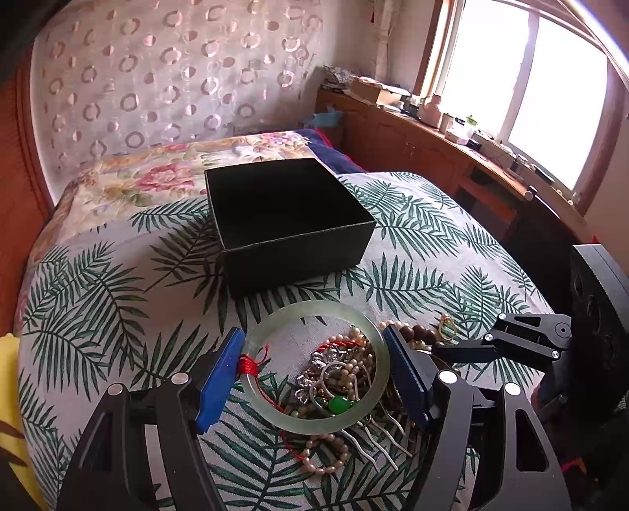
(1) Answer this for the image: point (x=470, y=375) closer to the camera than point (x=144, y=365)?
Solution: No.
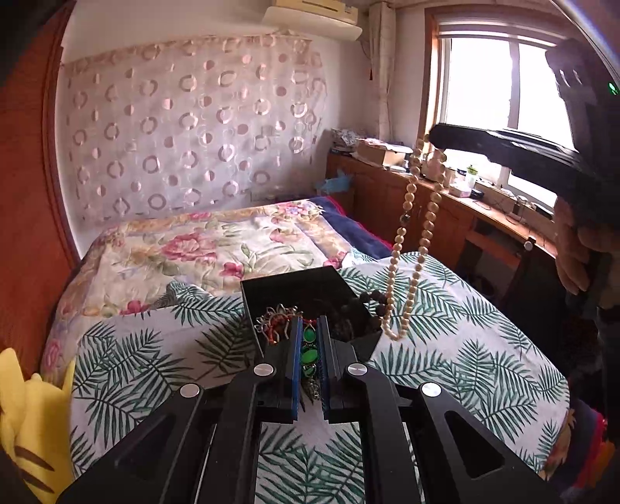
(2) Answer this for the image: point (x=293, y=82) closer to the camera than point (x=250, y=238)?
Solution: No.
